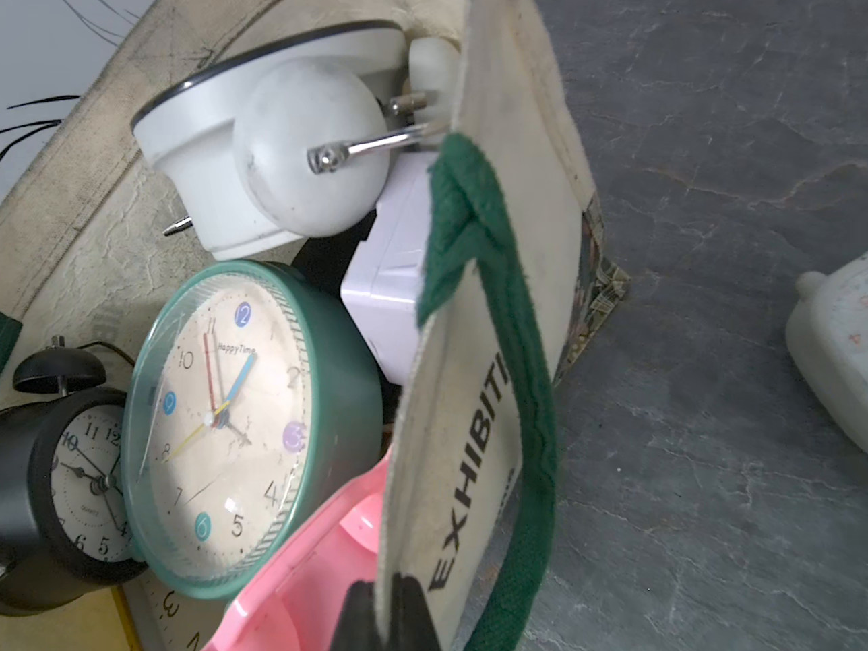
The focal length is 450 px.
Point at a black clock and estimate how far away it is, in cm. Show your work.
Pixel: (32, 540)
Endpoints: (16, 368), (45, 609)
Span in the image = √((45 - 16)² + (609 - 368)²) = 243 px
Real span ≈ 9.9 cm
Distance from the camera = focal length × real span / span in the image = 450 × 9.9 / 243 = 18.3 cm
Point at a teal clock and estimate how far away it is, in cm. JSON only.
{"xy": [253, 408], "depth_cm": 17.0}
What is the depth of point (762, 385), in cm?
24.1
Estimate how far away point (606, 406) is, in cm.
27.2
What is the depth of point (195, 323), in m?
0.200
